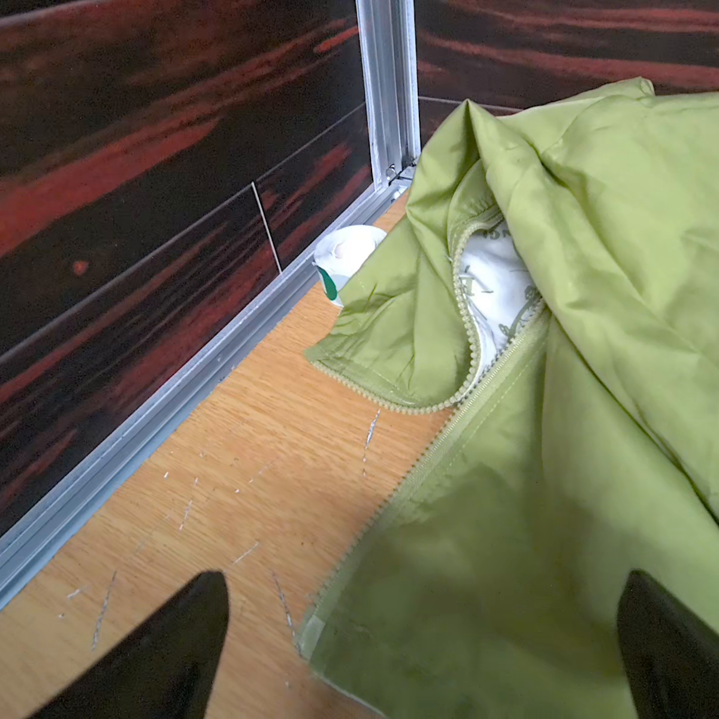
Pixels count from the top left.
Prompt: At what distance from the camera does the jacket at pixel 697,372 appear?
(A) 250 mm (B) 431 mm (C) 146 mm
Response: (C)

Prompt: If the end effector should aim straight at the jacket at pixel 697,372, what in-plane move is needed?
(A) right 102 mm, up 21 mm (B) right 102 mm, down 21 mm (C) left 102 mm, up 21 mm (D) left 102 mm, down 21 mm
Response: (A)

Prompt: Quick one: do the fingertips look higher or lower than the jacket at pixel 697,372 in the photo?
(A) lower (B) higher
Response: (A)

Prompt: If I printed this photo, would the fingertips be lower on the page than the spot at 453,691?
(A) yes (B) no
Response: (B)

